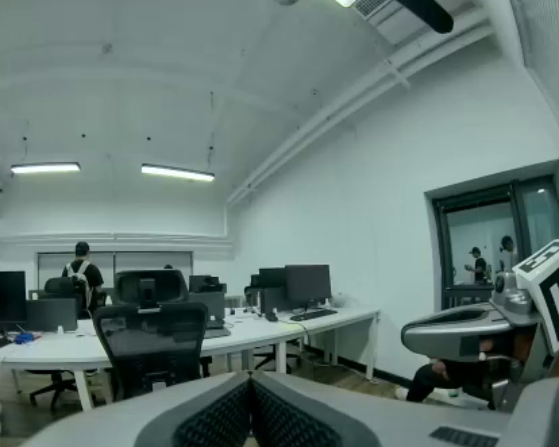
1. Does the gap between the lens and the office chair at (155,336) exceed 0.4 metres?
yes
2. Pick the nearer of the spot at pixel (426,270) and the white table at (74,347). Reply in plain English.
The spot at pixel (426,270) and the white table at (74,347) differ in depth, and the closer of them is the white table at (74,347).
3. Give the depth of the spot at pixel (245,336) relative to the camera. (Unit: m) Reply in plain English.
The photo places the spot at pixel (245,336) at a depth of 1.11 metres.
